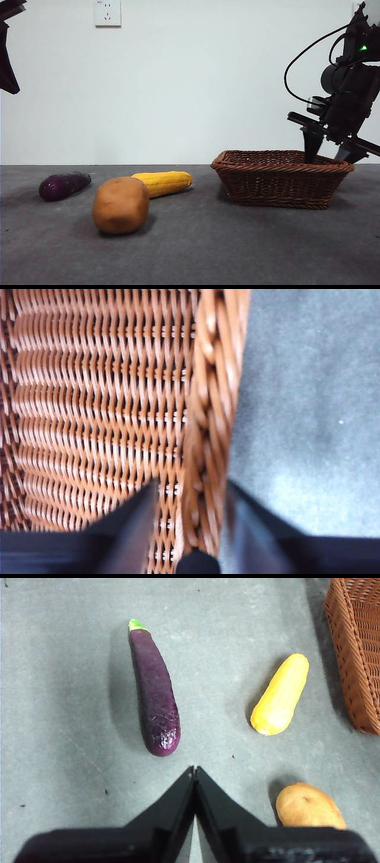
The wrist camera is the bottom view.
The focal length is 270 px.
From the wrist camera, does the eggplant at pixel column 155, row 691 show up left or right of the gripper?
Pretty sure it's left.
Would the eggplant at pixel column 155, row 691 remain out ahead of the end effector after it moves 4.1 inches forward?
Yes
